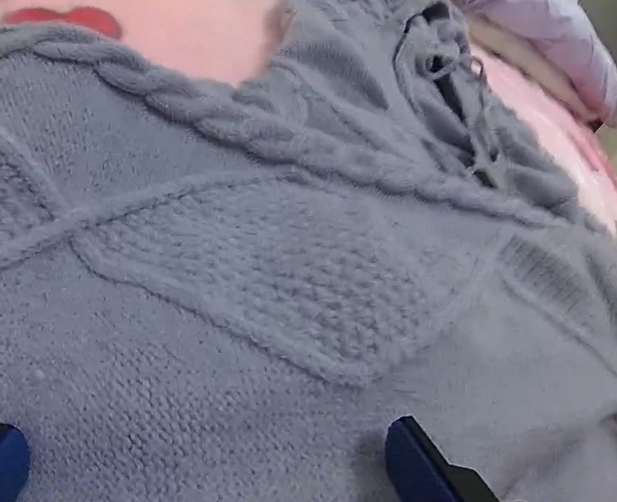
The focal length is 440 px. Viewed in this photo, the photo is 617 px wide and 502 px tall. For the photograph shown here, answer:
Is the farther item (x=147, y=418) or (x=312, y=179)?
(x=312, y=179)

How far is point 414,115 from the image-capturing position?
0.852 feet

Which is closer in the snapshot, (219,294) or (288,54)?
(219,294)

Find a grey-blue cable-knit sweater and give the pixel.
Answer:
(216, 284)

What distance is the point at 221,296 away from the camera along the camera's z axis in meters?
0.12

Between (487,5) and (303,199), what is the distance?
1.620 ft

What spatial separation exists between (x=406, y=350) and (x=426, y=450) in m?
0.04

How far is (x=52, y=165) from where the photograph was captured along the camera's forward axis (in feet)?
0.38

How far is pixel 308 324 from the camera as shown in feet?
0.40

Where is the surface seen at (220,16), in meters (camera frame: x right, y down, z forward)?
(-0.050, -0.161, 0.266)

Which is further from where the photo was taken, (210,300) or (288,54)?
(288,54)

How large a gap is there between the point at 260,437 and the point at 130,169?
0.09 m

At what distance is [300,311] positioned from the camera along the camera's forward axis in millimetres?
124

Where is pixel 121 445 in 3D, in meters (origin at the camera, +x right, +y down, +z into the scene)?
(-0.043, 0.045, 0.089)

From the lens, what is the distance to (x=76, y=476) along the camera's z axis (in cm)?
8.2

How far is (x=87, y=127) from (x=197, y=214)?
0.155ft

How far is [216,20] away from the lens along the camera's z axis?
26.0cm

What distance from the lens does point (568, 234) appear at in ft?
0.74
